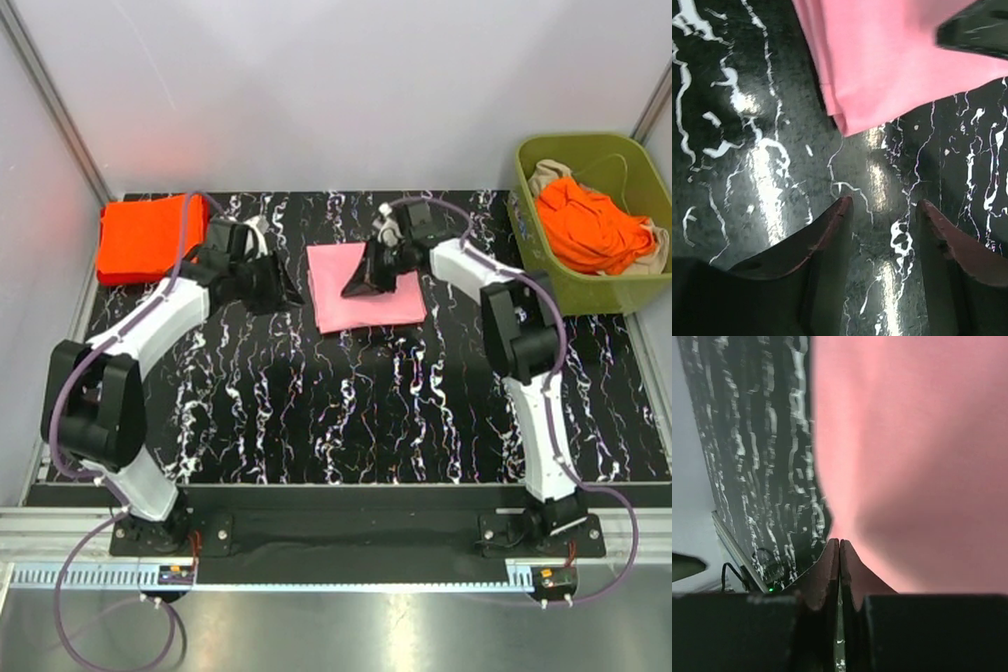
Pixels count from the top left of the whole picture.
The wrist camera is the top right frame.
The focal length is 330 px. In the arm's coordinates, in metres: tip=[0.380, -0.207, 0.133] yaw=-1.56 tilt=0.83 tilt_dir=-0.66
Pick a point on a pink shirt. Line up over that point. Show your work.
Pink shirt: at (895, 33)
Spot straight below the gripper: (793, 155)
Gap right in the picture ≈ 0.061 m
Gap up in the picture ≈ 0.086 m
Picture right, in the arm's axes = (cos(yaw), sin(yaw)) = (cos(-1.56), sin(-1.56)) = (0.011, -1.000)
Picture up, in the arm's axes = (-sin(yaw), cos(yaw)) = (1.000, 0.011)
Move = gap right × picture right + gap up × picture up = 0.061 × (0.011, -1.000) + 0.086 × (1.000, 0.011) = (0.087, -0.060) m
Goal = tip + move = (0.380, -0.207) + (0.087, -0.060) = (0.467, -0.267) m
Distance to move = √(0.087² + (-0.060)²) = 0.106 m
Lined up before the move (within 0.02 m)? 0.106 ≥ 0.02, so no
